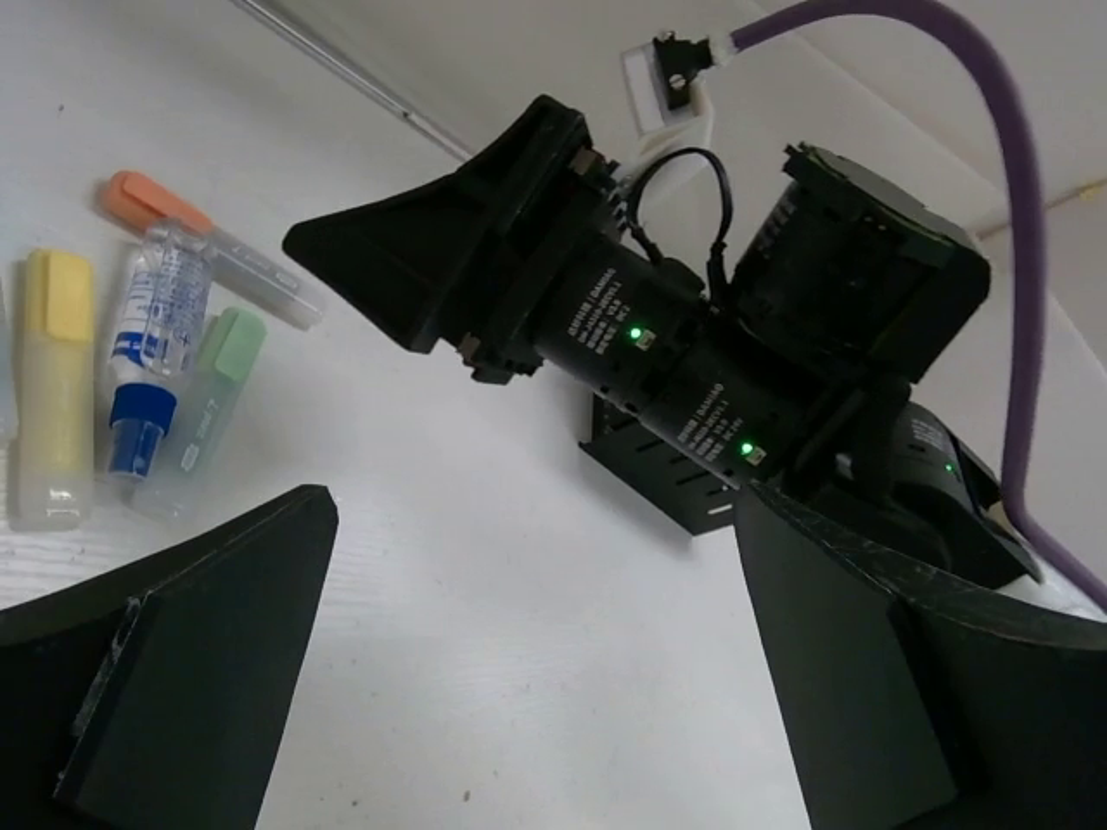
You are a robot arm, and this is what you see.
Q: How big is the blue cap at (144, 407) along its longest side? Answer in a sentence.
A: The true length of the blue cap at (144, 407), not its pixel size, is 3.8cm.
Q: How much length does the pale yellow marker at (56, 367) have? Answer in a sentence.
A: The object referred to as the pale yellow marker at (56, 367) is roughly 11.5cm long.
Q: Next: the green highlighter at (236, 336) or the blue cap at (144, 407), which is closer to the camera? Answer in a sentence.
A: Comparing the green highlighter at (236, 336) and the blue cap at (144, 407), the smaller distance from the camera belongs to the blue cap.
